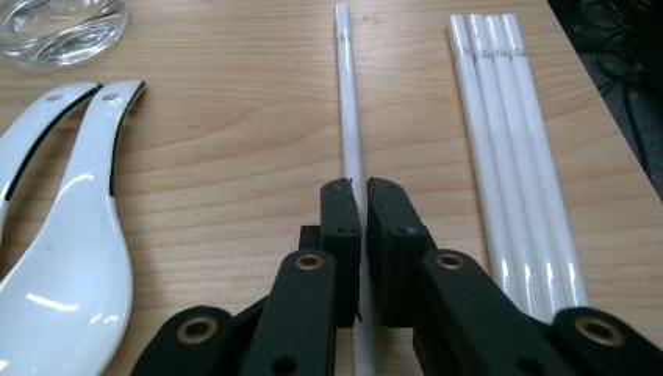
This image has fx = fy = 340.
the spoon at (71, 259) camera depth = 10.0 cm
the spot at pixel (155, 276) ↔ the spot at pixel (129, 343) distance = 2.0 cm
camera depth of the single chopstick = 13.6 cm
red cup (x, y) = no red cup visible
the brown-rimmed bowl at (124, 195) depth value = no brown-rimmed bowl in this image
